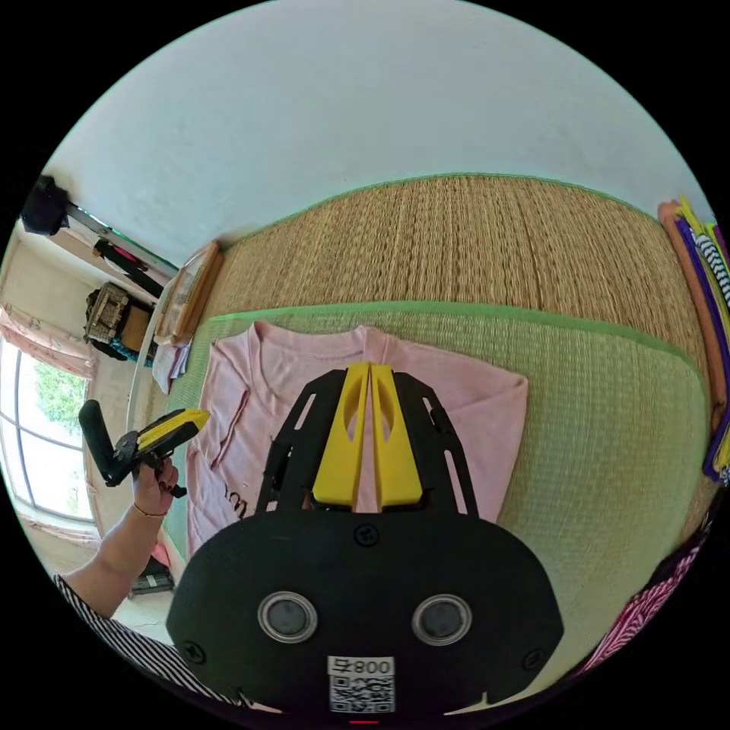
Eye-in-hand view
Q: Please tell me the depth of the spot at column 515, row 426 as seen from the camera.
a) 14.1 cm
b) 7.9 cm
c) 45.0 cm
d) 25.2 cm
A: a
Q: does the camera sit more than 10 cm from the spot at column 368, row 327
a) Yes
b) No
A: a
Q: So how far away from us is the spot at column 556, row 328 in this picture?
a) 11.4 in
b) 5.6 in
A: b
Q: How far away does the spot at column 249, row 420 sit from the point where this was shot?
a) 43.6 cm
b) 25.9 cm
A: b
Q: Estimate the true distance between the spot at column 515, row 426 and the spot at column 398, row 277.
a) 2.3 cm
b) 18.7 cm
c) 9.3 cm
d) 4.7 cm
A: b
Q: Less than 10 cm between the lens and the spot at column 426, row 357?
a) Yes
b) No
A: b
